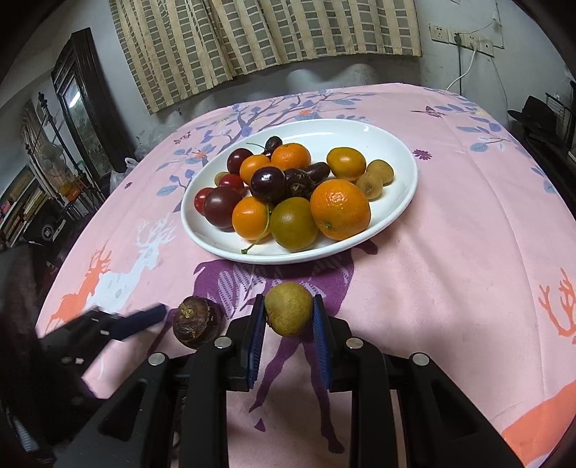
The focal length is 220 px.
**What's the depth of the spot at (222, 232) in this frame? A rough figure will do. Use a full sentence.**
In camera coordinates, the spot at (222, 232) has a depth of 213 millimeters.

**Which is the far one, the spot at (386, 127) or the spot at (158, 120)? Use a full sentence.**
Looking at the spot at (386, 127) and the spot at (158, 120), the one further back is the spot at (158, 120).

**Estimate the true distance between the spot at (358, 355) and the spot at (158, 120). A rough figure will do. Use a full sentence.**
distance from the spot at (358, 355) to the spot at (158, 120) is roughly 1582 millimeters

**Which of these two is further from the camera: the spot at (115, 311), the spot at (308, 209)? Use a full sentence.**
When the spot at (115, 311) and the spot at (308, 209) are compared by camera distance, the farther is the spot at (115, 311).

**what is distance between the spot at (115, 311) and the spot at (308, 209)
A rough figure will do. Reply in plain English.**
Straight-line distance, the spot at (115, 311) to the spot at (308, 209): 246 millimeters.

